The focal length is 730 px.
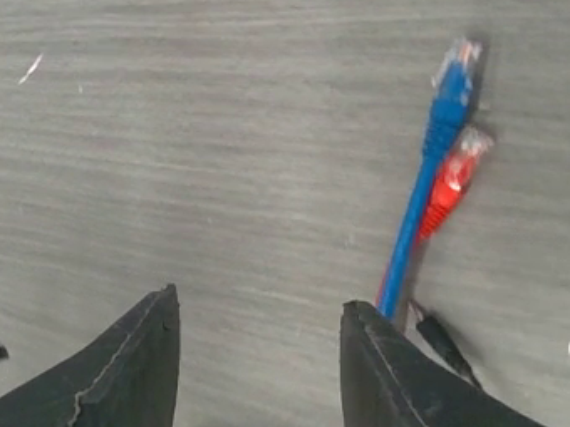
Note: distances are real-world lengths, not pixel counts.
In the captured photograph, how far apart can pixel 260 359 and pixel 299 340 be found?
0.078 ft

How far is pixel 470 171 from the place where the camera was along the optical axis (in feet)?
0.87

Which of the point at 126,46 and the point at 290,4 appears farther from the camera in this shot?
the point at 126,46

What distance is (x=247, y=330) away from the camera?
332mm

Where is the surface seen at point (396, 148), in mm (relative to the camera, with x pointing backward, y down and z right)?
(-285, -25, 43)

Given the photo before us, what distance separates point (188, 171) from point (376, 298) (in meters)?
0.11

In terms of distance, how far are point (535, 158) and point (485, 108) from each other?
0.03 meters

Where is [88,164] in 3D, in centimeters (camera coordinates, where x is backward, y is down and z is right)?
(-38.1, -2.6, -10.4)

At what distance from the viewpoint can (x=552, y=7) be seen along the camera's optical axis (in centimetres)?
25.0

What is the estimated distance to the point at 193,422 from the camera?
0.35 meters

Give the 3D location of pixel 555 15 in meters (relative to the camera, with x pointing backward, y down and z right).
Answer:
(-0.249, -0.067, 0.092)

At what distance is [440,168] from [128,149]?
167mm

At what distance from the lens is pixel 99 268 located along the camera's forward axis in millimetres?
382

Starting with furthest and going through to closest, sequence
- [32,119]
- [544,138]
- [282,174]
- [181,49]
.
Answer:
[32,119]
[181,49]
[282,174]
[544,138]

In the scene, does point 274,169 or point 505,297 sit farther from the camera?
point 274,169

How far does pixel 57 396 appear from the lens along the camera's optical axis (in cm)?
8.9

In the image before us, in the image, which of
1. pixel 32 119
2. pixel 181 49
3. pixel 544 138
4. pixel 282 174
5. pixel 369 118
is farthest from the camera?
pixel 32 119

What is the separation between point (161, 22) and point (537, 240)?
7.82 inches

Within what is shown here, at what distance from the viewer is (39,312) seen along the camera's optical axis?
0.41 m

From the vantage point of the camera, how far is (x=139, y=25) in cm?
35.3

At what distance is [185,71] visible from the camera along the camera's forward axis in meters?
0.34

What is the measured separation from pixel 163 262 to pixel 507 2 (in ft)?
0.64

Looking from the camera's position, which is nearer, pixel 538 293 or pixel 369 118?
pixel 538 293
